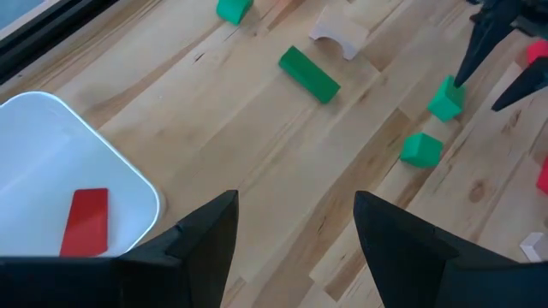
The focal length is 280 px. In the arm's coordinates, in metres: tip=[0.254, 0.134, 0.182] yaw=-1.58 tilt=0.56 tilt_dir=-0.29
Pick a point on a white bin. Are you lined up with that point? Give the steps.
White bin: at (51, 154)
Spot straight below the gripper: (253, 208)
Error right in the picture ~ -0.201 m
Error up in the picture ~ 0.051 m
Picture right, in the arm's axes = (cos(yaw), sin(yaw)) = (cos(-1.58), sin(-1.58)) = (-0.009, -1.000)
Picture up, in the arm's axes = (-sin(yaw), cos(yaw)) = (1.000, -0.009)
Move = error right * picture right + error up * picture up = -0.201 * (-0.009, -1.000) + 0.051 * (1.000, -0.009) = (0.053, 0.201) m
New position = tip + move = (0.254, 0.134) + (0.053, 0.201) = (0.307, 0.335) m
Length of the move = sqrt(0.053**2 + 0.201**2) = 0.208 m
Lined up (within 0.02 m)? 0.208 >= 0.02, so no
